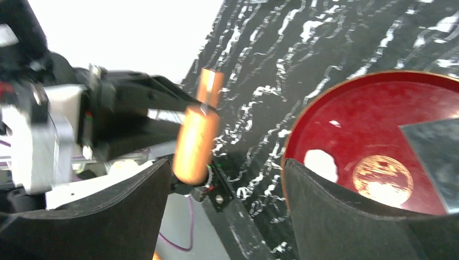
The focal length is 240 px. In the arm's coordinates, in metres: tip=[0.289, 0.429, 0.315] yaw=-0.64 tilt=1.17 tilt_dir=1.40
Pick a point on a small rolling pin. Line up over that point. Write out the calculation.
Small rolling pin: at (198, 132)
Where the gripper would land: (362, 155)
Gap right in the picture ≈ -0.037 m
Gap up in the picture ≈ 0.021 m
Picture right, in the arm's axes = (cos(yaw), sin(yaw)) = (cos(-0.64), sin(-0.64)) = (0.802, -0.597)
Picture up, in the arm's axes = (-sin(yaw), cos(yaw)) = (0.597, 0.802)
Move = gap right · picture right + gap up · picture up = -0.037 · (0.802, -0.597) + 0.021 · (0.597, 0.802) = (-0.017, 0.039) m
Target = tip + move = (0.289, 0.429) + (-0.017, 0.039) = (0.272, 0.468) m
Distance to move = √((-0.017)² + 0.039²) = 0.043 m
Already lined up (within 0.02 m)? 0.043 ≥ 0.02, so no
